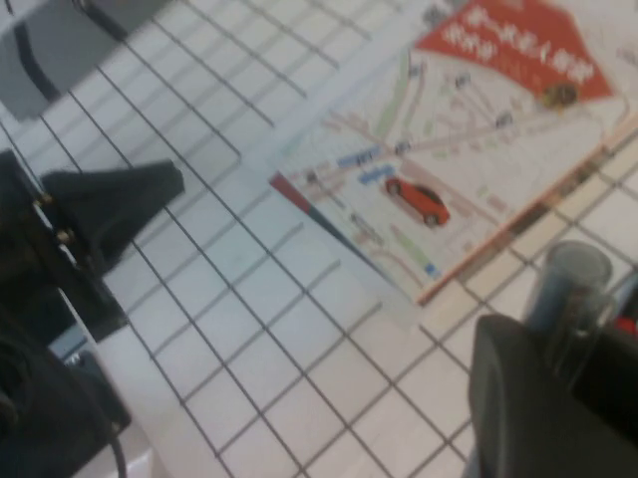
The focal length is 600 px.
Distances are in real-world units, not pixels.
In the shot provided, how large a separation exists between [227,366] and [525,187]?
238mm

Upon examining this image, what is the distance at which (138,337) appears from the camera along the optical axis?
0.468 metres

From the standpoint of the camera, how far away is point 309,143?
0.478 m

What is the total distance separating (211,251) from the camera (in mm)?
482

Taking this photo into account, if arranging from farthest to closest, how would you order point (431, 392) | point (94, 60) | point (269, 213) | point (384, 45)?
point (94, 60) → point (384, 45) → point (269, 213) → point (431, 392)

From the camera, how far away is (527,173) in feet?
1.314

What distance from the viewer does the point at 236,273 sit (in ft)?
1.522

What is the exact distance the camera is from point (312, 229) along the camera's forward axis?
458 mm

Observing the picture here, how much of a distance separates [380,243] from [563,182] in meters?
0.129

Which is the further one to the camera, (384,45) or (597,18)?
(384,45)

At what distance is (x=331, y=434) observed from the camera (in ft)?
1.260

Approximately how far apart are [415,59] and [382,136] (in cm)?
7.9

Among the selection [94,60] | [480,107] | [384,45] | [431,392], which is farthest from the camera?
[94,60]

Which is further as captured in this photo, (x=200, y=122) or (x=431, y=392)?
(x=200, y=122)

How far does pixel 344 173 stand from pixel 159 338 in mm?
188

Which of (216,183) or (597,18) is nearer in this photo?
(597,18)

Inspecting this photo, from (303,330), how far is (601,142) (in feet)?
0.772

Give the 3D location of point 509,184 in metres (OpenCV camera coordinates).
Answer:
(0.132, -0.041, 0.401)

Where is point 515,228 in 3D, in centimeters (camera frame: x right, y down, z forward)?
(13.7, -1.2, 40.5)

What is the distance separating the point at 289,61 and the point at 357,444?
353 mm

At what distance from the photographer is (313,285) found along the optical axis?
436 mm

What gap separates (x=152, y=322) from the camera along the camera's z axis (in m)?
0.470

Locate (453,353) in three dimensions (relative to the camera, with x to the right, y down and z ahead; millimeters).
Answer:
(89, 68, 381)
